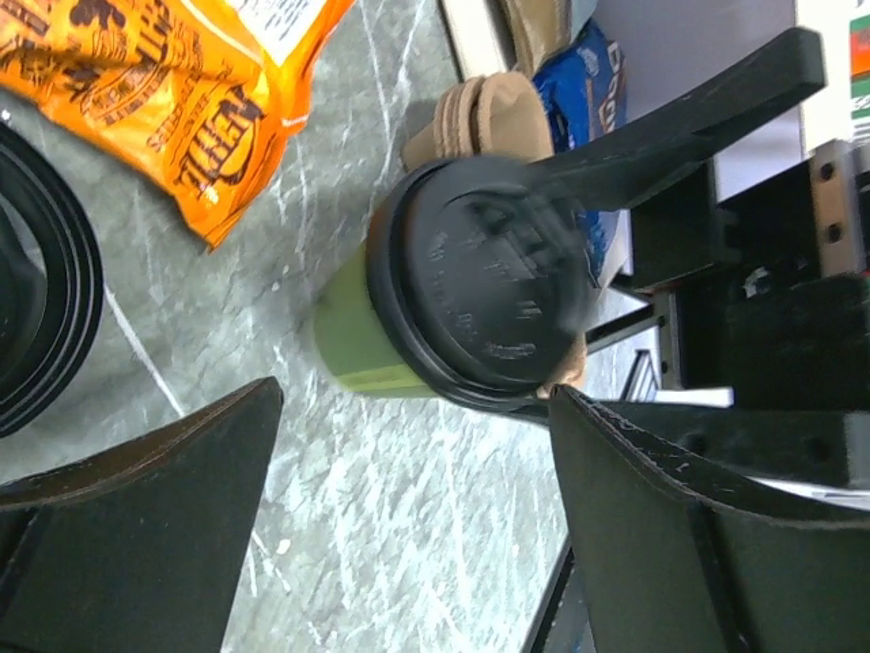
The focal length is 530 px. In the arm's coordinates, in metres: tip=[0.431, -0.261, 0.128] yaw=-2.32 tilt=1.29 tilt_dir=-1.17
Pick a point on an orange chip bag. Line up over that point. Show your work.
Orange chip bag: pixel (195, 95)
Where the gripper would land: (192, 401)
Error right in the image ≈ -0.028 m
Error up in the image ≈ 0.111 m
Image right, in the arm's axes = (cos(yaw), sin(yaw)) = (cos(-2.32), sin(-2.32)) = (-0.681, -0.732)
Image up, in the arm's axes = (-sin(yaw), cos(yaw)) = (0.732, -0.681)
Move = error right · image right + error up · image up = -0.028 · (-0.681, -0.732) + 0.111 · (0.732, -0.681) = (0.100, -0.055) m
New position = tip + move = (0.431, -0.261) + (0.100, -0.055) = (0.531, -0.316) m
Distance to move = √(0.100² + (-0.055)²) = 0.114 m
Already lined up (within 0.02 m)? 0.114 ≥ 0.02, so no
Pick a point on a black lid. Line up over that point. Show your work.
Black lid: pixel (496, 271)
Where the gripper would land: (192, 401)
Error right in the image ≈ 0.025 m
Error up in the image ≈ 0.039 m
Image right, in the arm's axes = (cos(yaw), sin(yaw)) = (cos(-2.32), sin(-2.32)) = (-0.681, -0.732)
Image up, in the arm's axes = (-sin(yaw), cos(yaw)) = (0.732, -0.681)
Move = error right · image right + error up · image up = 0.025 · (-0.681, -0.732) + 0.039 · (0.732, -0.681) = (0.012, -0.045) m
New position = tip + move = (0.431, -0.261) + (0.012, -0.045) = (0.443, -0.306) m
Distance to move = √(0.012² + (-0.045)²) = 0.047 m
Already lined up (within 0.02 m)? 0.047 ≥ 0.02, so no
